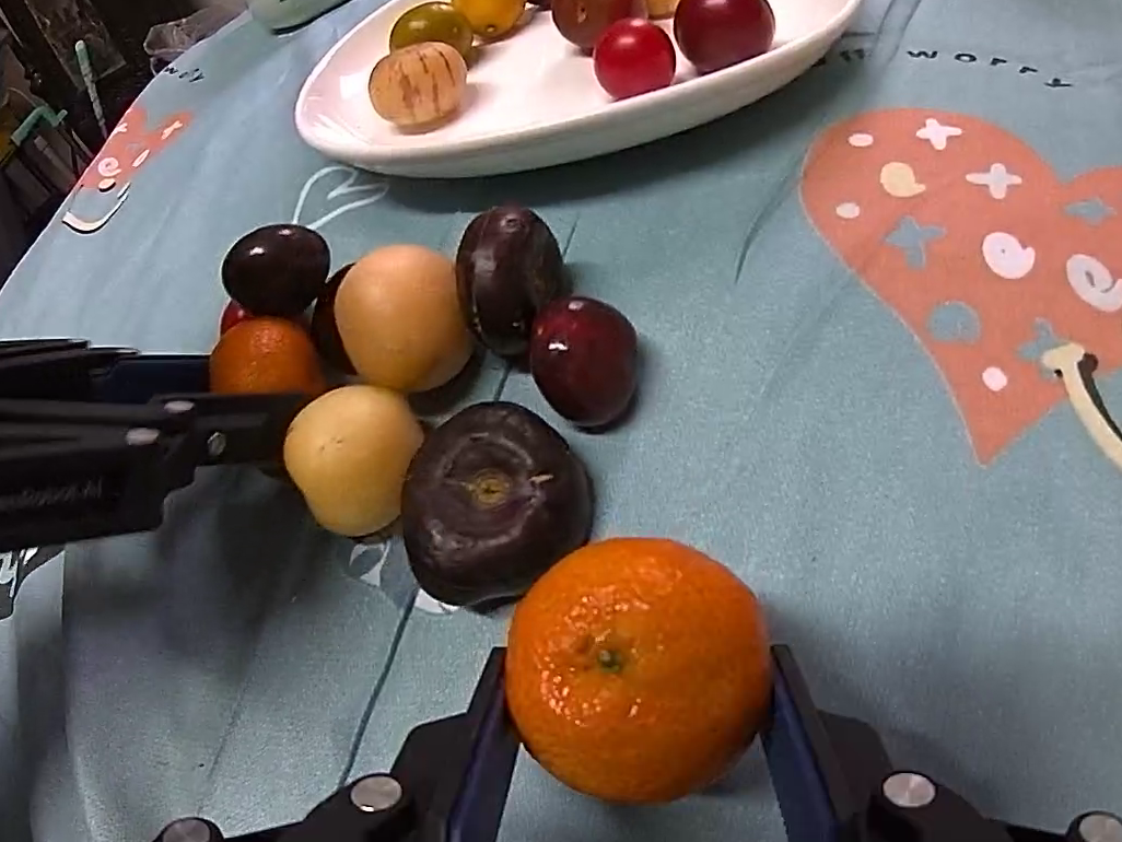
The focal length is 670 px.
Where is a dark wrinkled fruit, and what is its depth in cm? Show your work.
Pixel: (499, 498)
Edge pixels: (411, 568), (564, 440)
Apparent size = sqrt((564 - 411)^2 + (568 - 440)^2) = 199 px
Physical size ≈ 4.6 cm
Distance = focal length * physical size / apparent size = 670 * 4.6 / 199 = 15.5 cm
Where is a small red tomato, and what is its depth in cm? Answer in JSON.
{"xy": [632, 54], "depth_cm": 19.7}
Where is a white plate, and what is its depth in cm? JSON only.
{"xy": [535, 103], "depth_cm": 23.7}
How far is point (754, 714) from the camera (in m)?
0.103
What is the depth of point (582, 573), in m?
0.107
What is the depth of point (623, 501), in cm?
16.3
